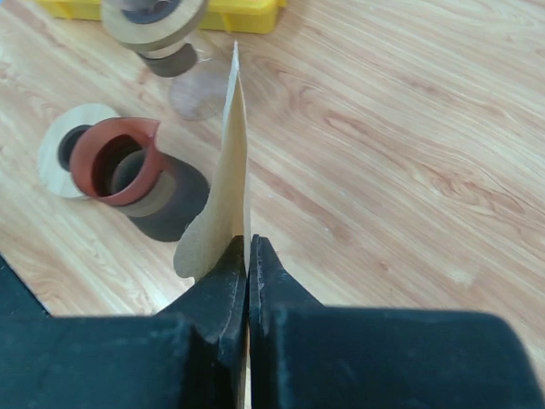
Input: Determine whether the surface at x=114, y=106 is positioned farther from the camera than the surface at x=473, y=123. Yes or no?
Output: yes
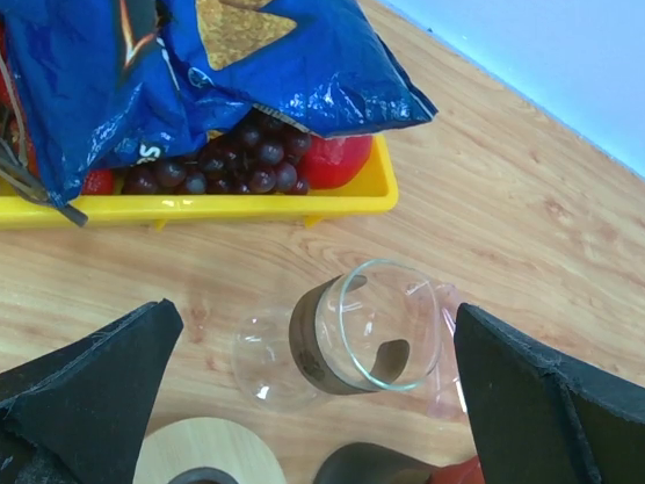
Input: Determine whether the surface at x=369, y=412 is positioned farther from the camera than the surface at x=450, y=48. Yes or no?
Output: no
